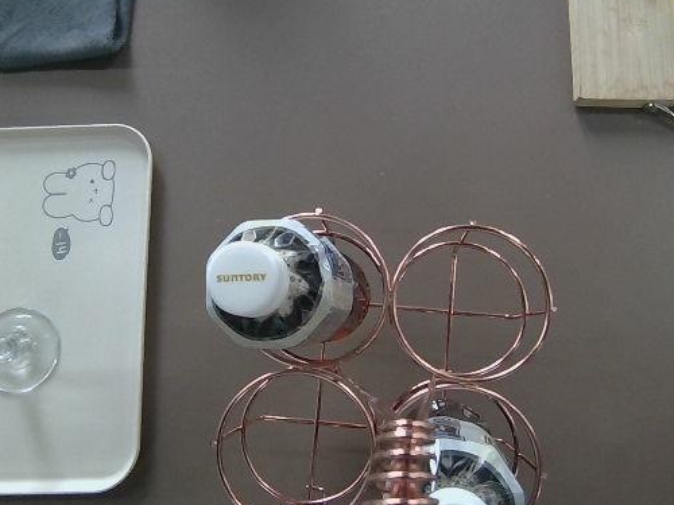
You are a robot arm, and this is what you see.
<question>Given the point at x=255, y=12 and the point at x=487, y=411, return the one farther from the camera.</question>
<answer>the point at x=255, y=12</answer>
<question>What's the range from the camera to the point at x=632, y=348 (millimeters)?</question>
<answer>around 506 mm</answer>
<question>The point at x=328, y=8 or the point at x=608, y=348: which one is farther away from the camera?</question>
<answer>the point at x=328, y=8</answer>
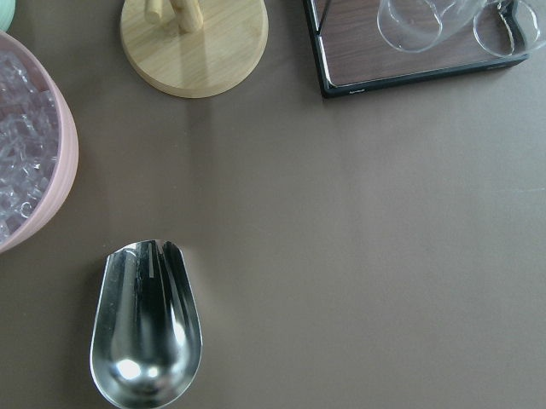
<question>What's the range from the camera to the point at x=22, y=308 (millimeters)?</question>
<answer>around 385 mm</answer>
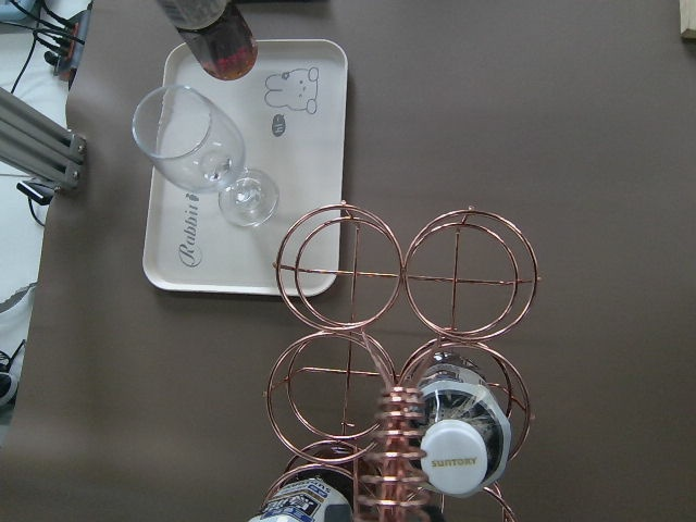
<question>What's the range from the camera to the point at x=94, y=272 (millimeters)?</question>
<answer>around 584 mm</answer>
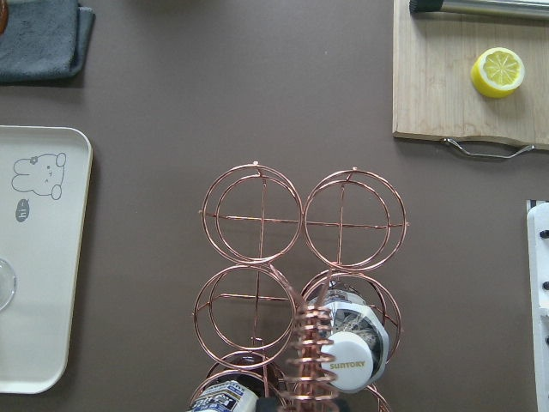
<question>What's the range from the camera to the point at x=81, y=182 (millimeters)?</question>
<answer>around 488 mm</answer>
